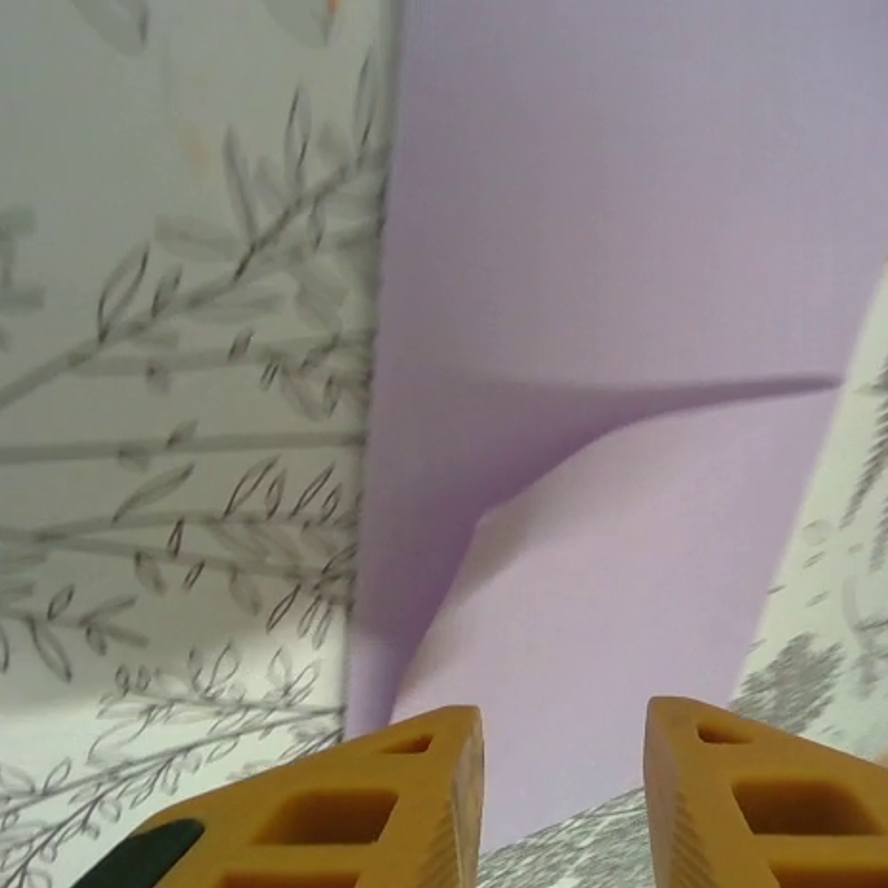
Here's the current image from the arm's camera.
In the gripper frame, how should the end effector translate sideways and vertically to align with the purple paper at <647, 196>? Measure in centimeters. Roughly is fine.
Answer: Move the gripper 1 cm to the right and 6 cm up.
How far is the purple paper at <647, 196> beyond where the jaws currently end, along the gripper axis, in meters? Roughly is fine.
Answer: 0.04 m more.
